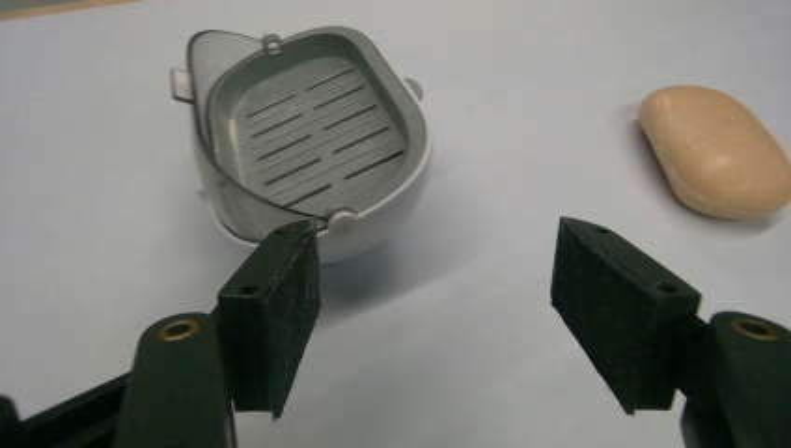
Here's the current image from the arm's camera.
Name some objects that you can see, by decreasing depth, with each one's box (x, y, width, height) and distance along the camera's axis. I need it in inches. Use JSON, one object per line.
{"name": "orange soap bar", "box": [640, 86, 151, 132], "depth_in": 7.4}
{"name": "gray plastic soap dish", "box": [172, 26, 259, 237], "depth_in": 7.2}

